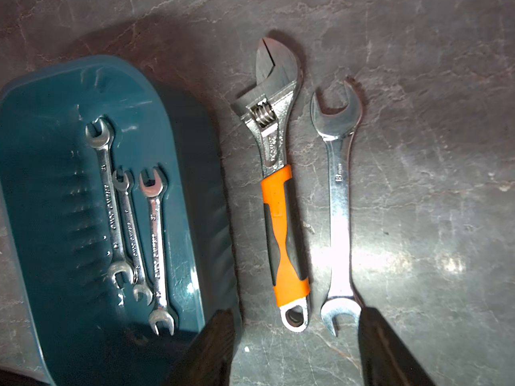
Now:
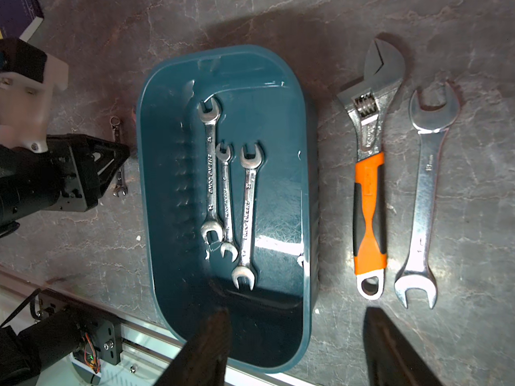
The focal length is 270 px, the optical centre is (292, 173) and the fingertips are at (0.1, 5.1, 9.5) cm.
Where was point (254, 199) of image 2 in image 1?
[162, 231]
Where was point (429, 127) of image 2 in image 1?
[333, 133]
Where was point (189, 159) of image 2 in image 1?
[84, 192]
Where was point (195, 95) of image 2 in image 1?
[82, 117]
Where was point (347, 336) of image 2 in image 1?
[281, 373]
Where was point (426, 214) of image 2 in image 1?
[343, 229]
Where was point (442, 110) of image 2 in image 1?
[344, 113]
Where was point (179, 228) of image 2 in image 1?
[83, 273]
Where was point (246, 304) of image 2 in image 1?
[168, 351]
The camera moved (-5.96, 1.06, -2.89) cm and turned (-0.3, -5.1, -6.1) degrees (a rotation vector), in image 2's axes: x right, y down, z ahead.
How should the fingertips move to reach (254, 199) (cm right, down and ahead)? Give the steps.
In image 1: (162, 231)
Lens distortion: small
Without the rotation = (162, 231) rotated by (0.3, 5.1, 6.1) degrees = (185, 215)
Parallax in x = 185 - 254 = -69 px
Pixels from centre = 185 - 292 = -107 px
Depth = (focal length * move right - pixels from centre * move ahead) / parallax = (270 * (-5.96) - (-107) * (-2.89)) / (-69) = (-1609.2 - 309.23) / (-69) = -1918.43 / (-69) = 27.8 cm
Right of the camera ~ -4.0 cm
Down from the camera ~ 2.5 cm
Offset = (right, down, depth) - fingertips = (-4.0, 2.5, 27.8) - (0.1, 5.1, 9.5) = (-4.1, -2.6, 18.3) cm
Between the fingers? no
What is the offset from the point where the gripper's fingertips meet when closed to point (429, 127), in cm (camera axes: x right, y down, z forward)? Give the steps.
In image 1: (333, 133)
Lens distortion: small
Without the rotation = (333, 133) rotated by (0.3, 5.1, 6.1) degrees = (362, 137)
Parallax in x = 362 - 429 = -67 px
Pixels from centre = 362 - 292 = 70 px
Depth = (focal length * move right - pixels from centre * move ahead) / parallax = (270 * (-5.96) - 70 * (-2.89)) / (-67) = (-1609.2 - (-202.3)) / (-67) = -1406.9 / (-67) = 21.0 cm
Right of the camera ~ 10.7 cm
Down from the camera ~ -3.4 cm
Offset = (right, down, depth) - fingertips = (10.7, -3.4, 21.0) - (0.1, 5.1, 9.5) = (10.6, -8.5, 11.5) cm
Between the fingers? no
